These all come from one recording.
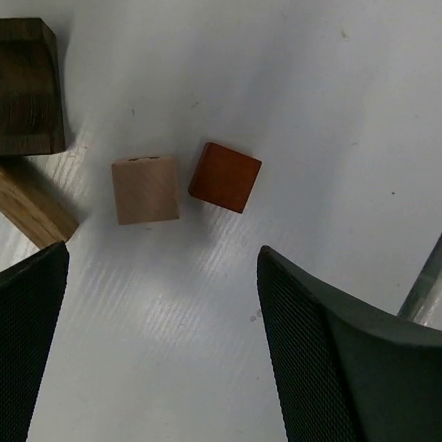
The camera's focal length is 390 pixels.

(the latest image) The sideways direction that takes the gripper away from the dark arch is right.
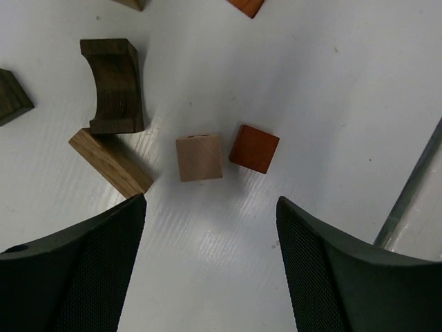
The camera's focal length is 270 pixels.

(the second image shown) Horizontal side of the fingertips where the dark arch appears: left
